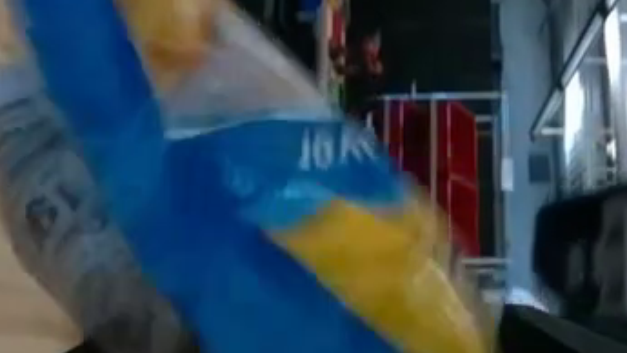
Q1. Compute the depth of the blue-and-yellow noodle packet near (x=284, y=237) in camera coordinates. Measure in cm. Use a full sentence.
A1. The blue-and-yellow noodle packet near (x=284, y=237) sits 7.2 cm from the camera.

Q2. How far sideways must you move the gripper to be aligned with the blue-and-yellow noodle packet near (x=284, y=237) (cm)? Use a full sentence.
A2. The left/right displacement of the blue-and-yellow noodle packet near (x=284, y=237) relative to the tool tip is 1.1 cm left.

